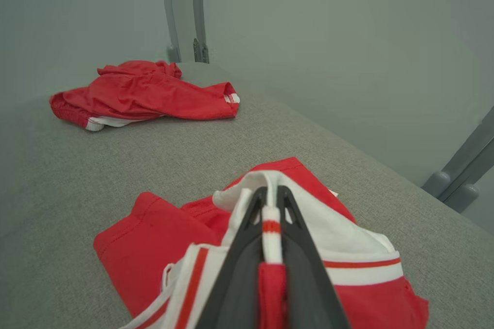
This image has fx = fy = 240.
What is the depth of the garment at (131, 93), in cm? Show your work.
True size ≈ 26.3 cm
Edges: (50, 102), (230, 84)
Apparent size = √((230 - 50)² + (102 - 84)²) = 181 px
Depth = focal length × true size / apparent size = 240 × 26.3 / 181 = 34.9 cm
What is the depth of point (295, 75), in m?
0.682
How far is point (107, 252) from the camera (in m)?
0.201
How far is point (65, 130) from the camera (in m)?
0.343
